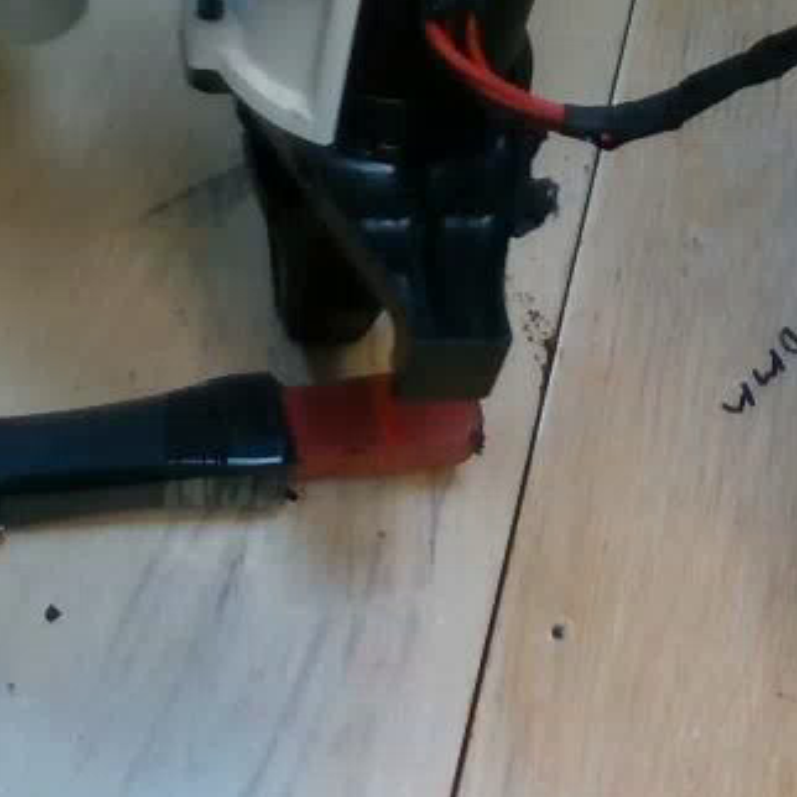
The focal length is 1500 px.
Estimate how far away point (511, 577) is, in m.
0.370
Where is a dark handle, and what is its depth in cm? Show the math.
Position in the image: (199, 446)
Endpoints: (129, 403), (141, 509)
Apparent size = √((141 - 129)² + (509 - 403)²) = 107 px
True size ≈ 2.5 cm
Depth = focal length · true size / apparent size = 1500 · 2.5 / 107 = 35.0 cm
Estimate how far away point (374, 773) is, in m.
0.343
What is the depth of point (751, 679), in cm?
36.8
